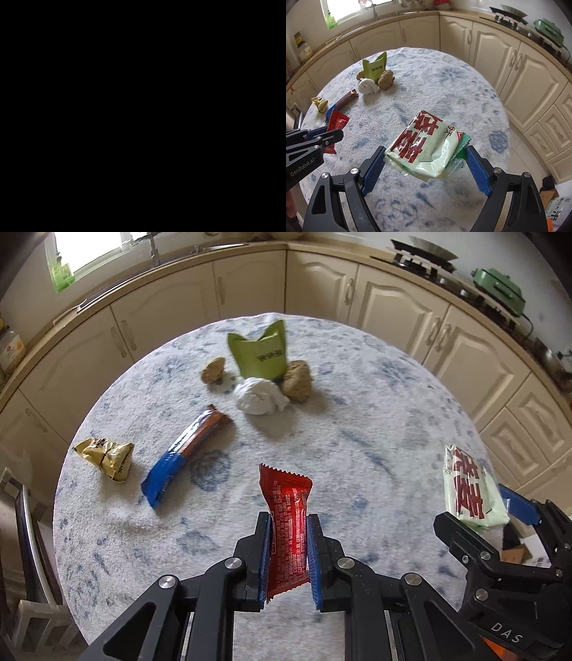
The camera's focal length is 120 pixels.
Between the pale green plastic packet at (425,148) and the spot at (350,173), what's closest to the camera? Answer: The spot at (350,173).
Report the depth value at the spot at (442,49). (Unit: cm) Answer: 114.3 centimeters.
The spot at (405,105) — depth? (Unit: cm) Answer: 20.8 centimeters.
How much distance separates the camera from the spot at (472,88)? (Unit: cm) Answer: 22.5 centimeters.
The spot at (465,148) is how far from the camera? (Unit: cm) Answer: 11.2 centimeters.
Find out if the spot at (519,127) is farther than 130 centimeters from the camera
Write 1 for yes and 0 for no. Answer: 0
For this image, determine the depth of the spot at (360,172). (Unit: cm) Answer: 6.5 centimeters.
